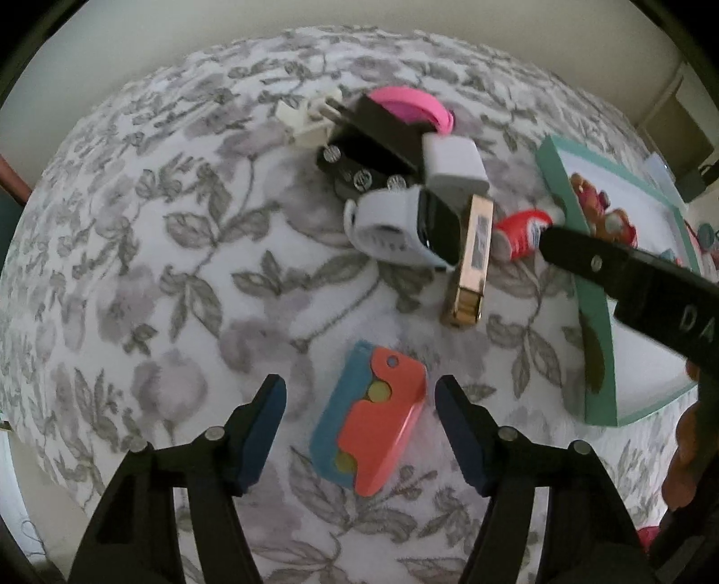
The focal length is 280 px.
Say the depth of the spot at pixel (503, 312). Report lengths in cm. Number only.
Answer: 15.2
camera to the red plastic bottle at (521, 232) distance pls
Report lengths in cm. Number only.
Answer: 14.2
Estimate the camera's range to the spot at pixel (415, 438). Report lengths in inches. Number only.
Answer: 5.3
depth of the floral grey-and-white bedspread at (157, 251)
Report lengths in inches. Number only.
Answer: 6.4
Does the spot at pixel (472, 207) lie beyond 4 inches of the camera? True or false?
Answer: true
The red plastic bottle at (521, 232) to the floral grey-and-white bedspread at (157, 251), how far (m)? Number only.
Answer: 0.248
